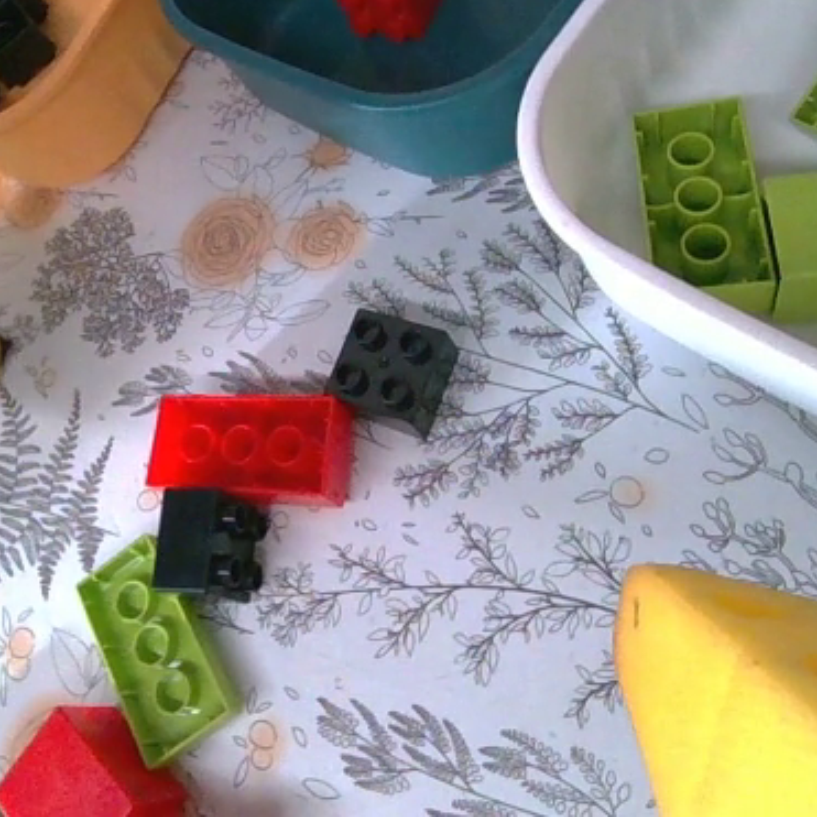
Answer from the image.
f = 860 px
* **fingertip-to-white tub at 809,366 distance:** 14.5 centimeters.
